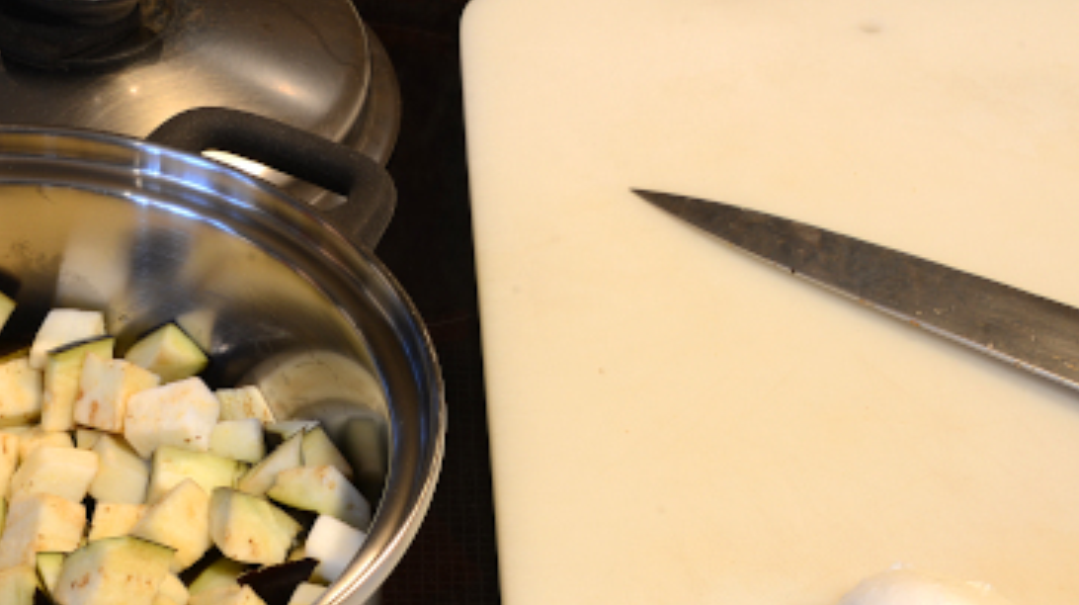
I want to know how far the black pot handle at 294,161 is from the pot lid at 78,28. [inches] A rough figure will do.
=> I'd say 4 inches.
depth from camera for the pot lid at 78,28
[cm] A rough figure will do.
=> It's roughly 76 centimeters from the lens.
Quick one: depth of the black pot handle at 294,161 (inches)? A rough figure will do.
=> 28 inches, roughly.
